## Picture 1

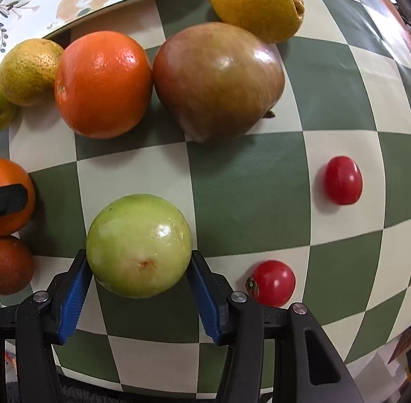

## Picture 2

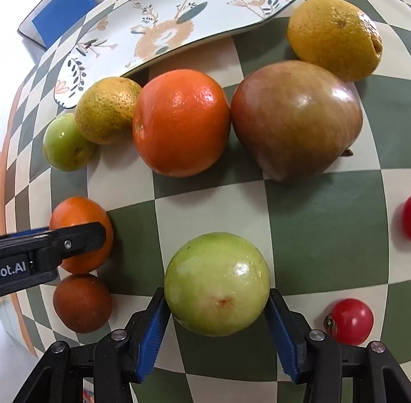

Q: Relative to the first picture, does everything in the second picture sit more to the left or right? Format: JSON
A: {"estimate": "right"}
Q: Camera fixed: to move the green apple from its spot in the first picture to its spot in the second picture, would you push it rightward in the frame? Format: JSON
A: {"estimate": "yes"}
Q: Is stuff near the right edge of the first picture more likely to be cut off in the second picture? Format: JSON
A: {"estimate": "yes"}
